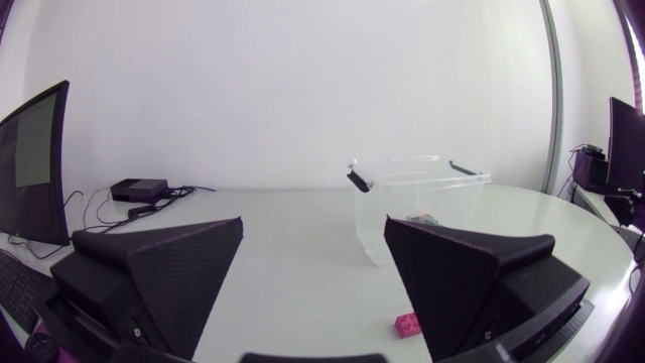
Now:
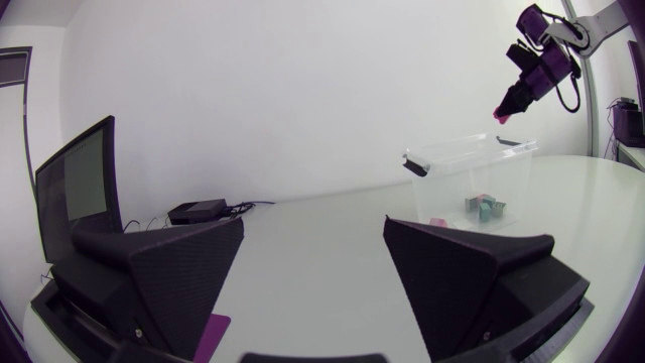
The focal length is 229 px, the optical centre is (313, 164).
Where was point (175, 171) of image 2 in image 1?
[122, 144]
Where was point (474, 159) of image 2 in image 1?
[421, 183]
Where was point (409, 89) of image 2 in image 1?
[369, 97]
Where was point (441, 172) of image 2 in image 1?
[385, 191]
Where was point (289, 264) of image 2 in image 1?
hidden
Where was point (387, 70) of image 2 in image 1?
[350, 74]
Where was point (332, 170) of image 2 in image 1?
[276, 166]
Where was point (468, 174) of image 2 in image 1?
[412, 197]
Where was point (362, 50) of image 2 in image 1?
[329, 51]
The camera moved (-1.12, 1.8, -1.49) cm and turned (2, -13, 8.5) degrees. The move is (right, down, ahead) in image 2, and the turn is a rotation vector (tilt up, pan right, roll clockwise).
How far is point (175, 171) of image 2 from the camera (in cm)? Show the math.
Same point in image 1: (122, 144)
Lens distortion: too large to triangulate
Estimated depth ≈ 91.1 cm
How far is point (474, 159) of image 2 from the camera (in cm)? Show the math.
Same point in image 1: (421, 183)
Lens distortion: too large to triangulate
Estimated depth ≈ 30.5 cm
